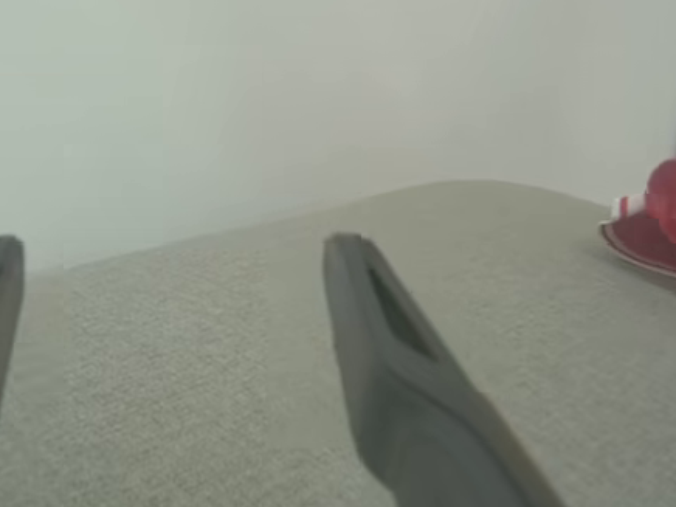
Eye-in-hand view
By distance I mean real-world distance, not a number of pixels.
**Question:** So how far is pixel (433, 237) from pixel (189, 484)?
**Answer:** approximately 0.261 metres

**Question:** Give an estimate of the distance between pixel (647, 394) and pixel (448, 214).
**Answer:** approximately 0.210 metres

**Question:** How much distance lies between pixel (55, 338) and pixel (403, 89), point to point?
**Answer:** approximately 0.529 metres

**Question:** pixel (189, 484) or pixel (55, 338) nearer to camera
**Answer:** pixel (189, 484)

